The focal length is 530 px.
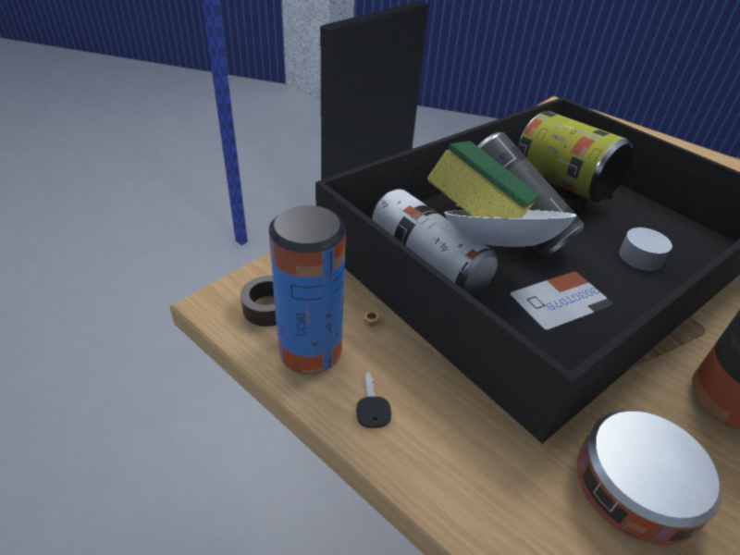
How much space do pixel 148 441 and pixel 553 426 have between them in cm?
127.0

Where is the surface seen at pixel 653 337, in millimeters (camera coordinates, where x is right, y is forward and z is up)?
(238, 447, -50)

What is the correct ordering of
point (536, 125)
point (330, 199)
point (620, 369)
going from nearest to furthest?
point (620, 369), point (330, 199), point (536, 125)

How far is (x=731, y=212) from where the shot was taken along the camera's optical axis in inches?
23.66

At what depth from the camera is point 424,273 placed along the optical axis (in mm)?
435

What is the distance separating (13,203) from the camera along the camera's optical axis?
2161mm

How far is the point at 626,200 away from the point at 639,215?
0.03 metres

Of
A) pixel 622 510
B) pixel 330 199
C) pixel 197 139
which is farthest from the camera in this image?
pixel 197 139

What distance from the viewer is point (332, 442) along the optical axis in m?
0.39

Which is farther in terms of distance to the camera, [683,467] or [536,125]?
[536,125]

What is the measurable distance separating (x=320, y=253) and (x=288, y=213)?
0.04 m

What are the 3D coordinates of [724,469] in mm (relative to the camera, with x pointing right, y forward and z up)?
(261, 391, -141)

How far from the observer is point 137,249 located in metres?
1.98

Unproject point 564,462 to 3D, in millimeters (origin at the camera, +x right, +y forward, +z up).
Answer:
(142, 388, -135)

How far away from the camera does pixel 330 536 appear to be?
123.5cm

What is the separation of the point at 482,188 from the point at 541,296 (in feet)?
0.42

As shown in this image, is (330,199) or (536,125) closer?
(330,199)

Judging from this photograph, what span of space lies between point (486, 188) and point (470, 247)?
0.06 metres

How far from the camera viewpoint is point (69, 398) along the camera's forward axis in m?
1.48

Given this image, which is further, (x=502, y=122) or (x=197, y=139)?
(x=197, y=139)

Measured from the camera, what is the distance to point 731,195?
0.59 metres

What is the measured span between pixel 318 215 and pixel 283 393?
0.480 ft

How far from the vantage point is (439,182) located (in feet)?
1.60
